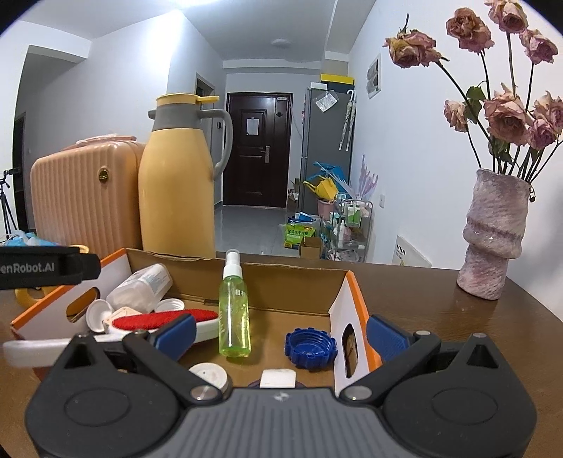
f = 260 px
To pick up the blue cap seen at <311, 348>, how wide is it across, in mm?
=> 54 mm
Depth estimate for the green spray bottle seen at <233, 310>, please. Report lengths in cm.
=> 26.4 cm
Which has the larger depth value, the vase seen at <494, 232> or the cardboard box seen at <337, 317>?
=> the vase
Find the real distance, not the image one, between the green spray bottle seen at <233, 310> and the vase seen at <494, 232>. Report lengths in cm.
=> 44.7 cm
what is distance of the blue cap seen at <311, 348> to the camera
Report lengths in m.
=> 0.255 m
